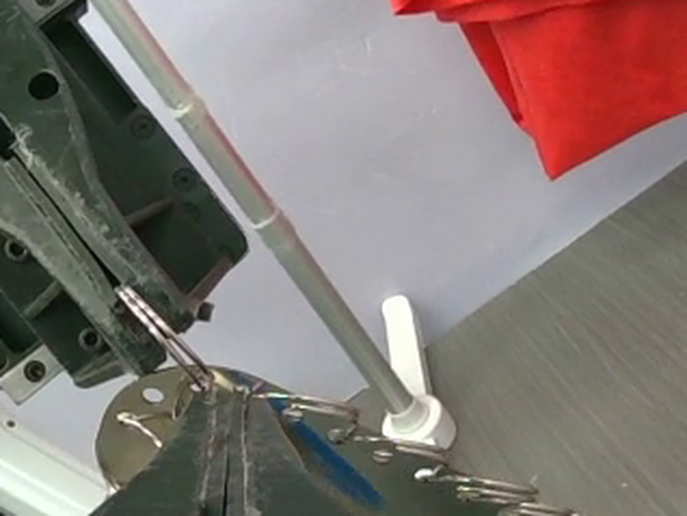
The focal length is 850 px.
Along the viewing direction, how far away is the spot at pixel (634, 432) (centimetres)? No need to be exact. 63 cm.
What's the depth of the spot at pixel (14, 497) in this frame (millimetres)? The depth is 530 mm.
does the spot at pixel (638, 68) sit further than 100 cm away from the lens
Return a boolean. False
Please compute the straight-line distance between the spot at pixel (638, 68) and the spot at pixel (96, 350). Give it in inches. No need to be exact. Around 20 in, point to point.
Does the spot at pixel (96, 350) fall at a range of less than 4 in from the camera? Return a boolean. False
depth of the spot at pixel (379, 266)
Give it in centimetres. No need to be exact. Around 87 cm.
